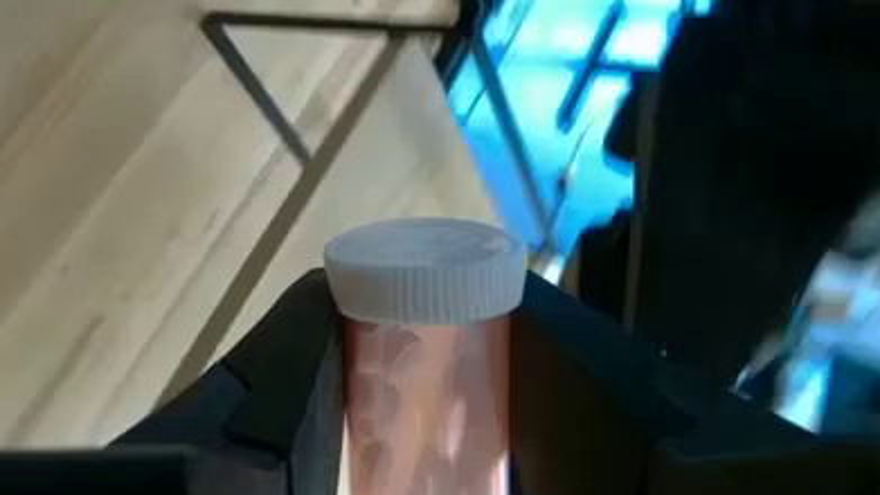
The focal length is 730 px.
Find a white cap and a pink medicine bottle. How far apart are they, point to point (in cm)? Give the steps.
White cap: pixel (424, 271), depth ≈ 8.6 cm
Pink medicine bottle: pixel (415, 379), depth ≈ 8.8 cm
Difference across the image ≈ 1.3 cm
Depth difference = 8.8 - 8.6 = 0.2 cm
Straight-line distance = sqrt(difference across the image^2 + depth difference^2) = sqrt(1.3^2 + 0.2^2) = 1.3 cm
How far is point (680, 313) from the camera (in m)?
0.177
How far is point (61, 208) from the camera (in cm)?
38.0
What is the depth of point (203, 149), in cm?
45.3
